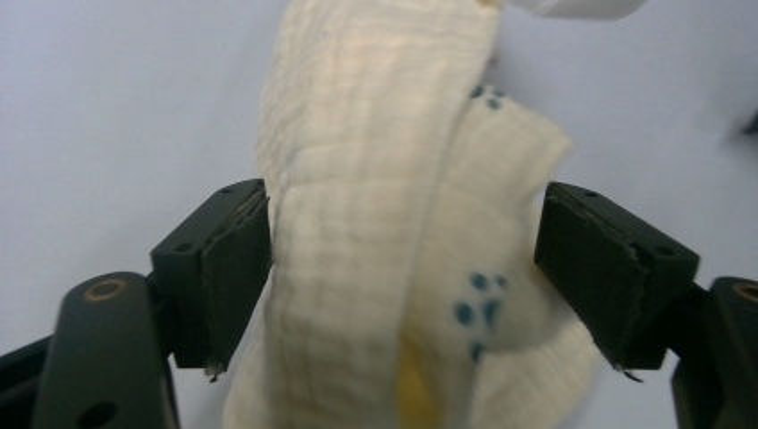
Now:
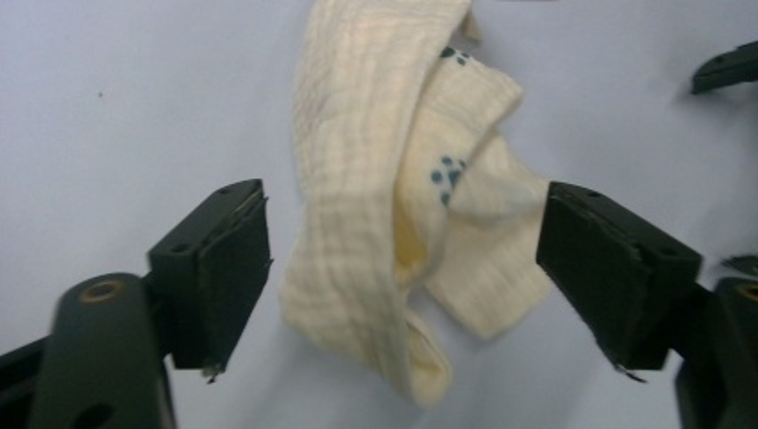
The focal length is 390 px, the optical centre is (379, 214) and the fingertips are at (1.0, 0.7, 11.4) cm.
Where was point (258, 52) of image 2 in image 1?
[217, 63]
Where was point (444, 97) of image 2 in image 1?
[469, 162]
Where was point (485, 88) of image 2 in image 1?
[525, 145]
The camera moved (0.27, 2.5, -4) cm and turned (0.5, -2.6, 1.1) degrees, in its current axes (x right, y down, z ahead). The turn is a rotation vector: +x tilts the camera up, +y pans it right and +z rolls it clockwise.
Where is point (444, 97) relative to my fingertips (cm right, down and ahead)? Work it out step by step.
Match in image 1: (469, 162)
Lens distortion: small
With the camera's turn undone = (469, 162) rotated by (-0.5, 2.6, -1.1) degrees = (487, 163)
Parallax in y = 163 - 97 = 66 px
Pixels from centre = 163 - 214 = -51 px
Depth = (focal length * move down - pixels from centre * move ahead) / parallax = (390 * 2.5 - (-51) * (-4)) / 66 = (975 - 204) / 66 = 771 / 66 = 11.7 cm
Right of the camera = (x - centre x) * depth / focal length = (444 - 379) * 11.7 / 390 = 1.9 cm
Down from the camera = (y - centre y) * depth / focal length = (97 - 214) * 11.7 / 390 = -3.5 cm
From the fingertips = (right, down, depth) - fingertips = (1.9, -3.5, 11.7) - (1.0, 0.7, 11.4) = (0.9, -4.2, 0.3) cm
Would closing now pinch that exact spot? no
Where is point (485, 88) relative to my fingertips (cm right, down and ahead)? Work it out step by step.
Match in image 1: (525, 145)
Lens distortion: small
With the camera's turn undone = (525, 145) rotated by (-0.5, 2.6, -1.1) degrees = (544, 144)
Parallax in x = 544 - 485 = 59 px
Pixels from centre = 544 - 379 = 165 px
Depth = (focal length * move right - pixels from centre * move ahead) / parallax = (390 * 0.27 - 165 * (-4)) / 59 = (105.3 - (-660)) / 59 = 765.3 / 59 = 13.0 cm
Right of the camera = (x - centre x) * depth / focal length = (485 - 379) * 13.0 / 390 = 3.5 cm
Down from the camera = (y - centre y) * depth / focal length = (88 - 214) * 13.0 / 390 = -4.2 cm
From the fingertips = (right, down, depth) - fingertips = (3.5, -4.2, 13.0) - (1.0, 0.7, 11.4) = (2.5, -4.9, 1.6) cm
Would closing now pinch that exact spot? no
